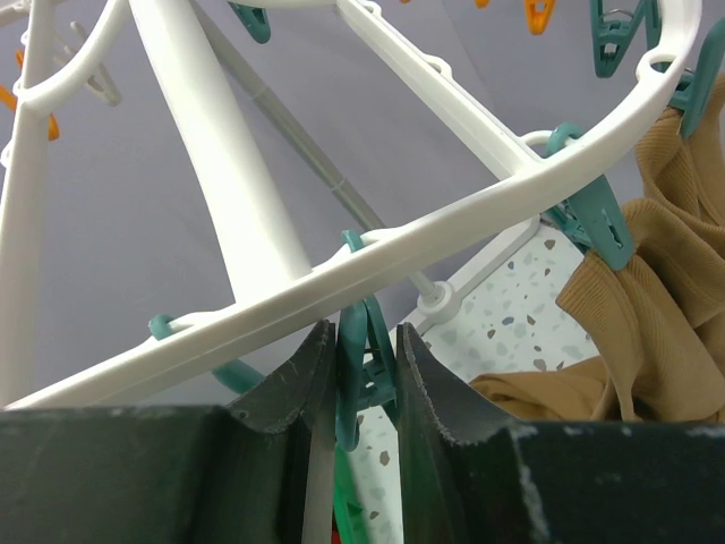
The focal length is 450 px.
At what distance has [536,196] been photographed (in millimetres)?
126

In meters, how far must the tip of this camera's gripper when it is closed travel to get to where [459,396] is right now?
0.07

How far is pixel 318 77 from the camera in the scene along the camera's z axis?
0.51 m

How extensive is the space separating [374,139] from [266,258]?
1.549ft

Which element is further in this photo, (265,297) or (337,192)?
(337,192)

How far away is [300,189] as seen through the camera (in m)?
0.55

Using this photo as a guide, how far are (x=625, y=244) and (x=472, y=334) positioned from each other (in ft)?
1.43

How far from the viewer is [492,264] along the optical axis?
0.63 meters

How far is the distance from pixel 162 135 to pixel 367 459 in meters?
0.45

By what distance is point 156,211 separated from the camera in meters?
0.50

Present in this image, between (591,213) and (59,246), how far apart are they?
1.728ft

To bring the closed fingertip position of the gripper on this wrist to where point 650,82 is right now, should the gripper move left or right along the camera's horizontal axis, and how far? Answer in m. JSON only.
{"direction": "right", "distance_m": 0.087}

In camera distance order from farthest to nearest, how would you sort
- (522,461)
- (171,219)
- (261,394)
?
(171,219)
(261,394)
(522,461)

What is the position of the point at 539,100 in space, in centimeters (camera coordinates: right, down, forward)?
(21.4, -22.7, 56.2)

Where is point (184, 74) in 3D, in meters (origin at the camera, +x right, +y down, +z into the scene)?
(-0.071, -0.077, 0.166)

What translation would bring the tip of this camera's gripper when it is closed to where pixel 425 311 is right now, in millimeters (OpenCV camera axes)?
(77, 28, 481)

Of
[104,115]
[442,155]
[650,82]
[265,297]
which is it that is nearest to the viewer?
[265,297]

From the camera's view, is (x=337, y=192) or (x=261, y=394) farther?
(x=337, y=192)

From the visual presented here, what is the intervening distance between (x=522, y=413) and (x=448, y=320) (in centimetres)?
19.1

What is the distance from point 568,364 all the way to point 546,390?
0.04 m

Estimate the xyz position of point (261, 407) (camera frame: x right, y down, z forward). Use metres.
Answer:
(-0.019, 0.022, 0.075)

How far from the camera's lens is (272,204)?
136 mm

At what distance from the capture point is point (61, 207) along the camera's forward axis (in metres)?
0.46

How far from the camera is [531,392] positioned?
46.9 centimetres

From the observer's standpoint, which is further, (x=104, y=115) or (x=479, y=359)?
(x=479, y=359)

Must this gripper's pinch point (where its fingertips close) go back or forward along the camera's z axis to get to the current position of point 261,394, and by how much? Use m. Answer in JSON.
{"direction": "back", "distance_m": 0.068}

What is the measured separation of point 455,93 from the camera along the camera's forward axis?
15.2 cm
